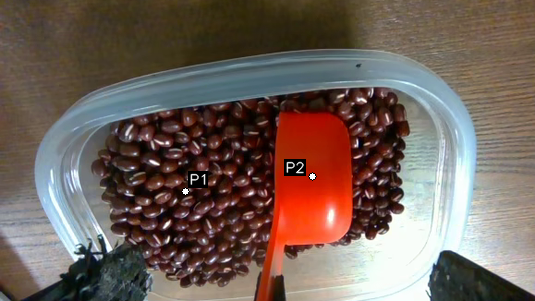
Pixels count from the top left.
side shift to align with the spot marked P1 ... 4.7 cm left
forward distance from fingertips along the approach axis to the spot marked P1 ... 3.8 cm
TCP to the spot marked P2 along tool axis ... 2.4 cm
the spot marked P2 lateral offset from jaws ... 0.7 cm right
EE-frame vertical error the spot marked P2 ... 1.8 cm up
